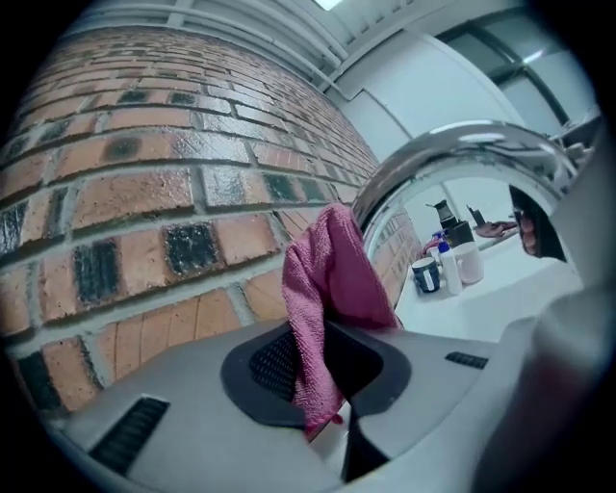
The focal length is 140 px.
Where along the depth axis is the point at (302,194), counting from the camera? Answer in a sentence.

The point at (302,194) sits about 21.5 centimeters away.

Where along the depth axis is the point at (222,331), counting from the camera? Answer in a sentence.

The point at (222,331) sits about 9.1 centimeters away.

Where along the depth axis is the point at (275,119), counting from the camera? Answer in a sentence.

The point at (275,119) sits about 25.2 centimeters away.

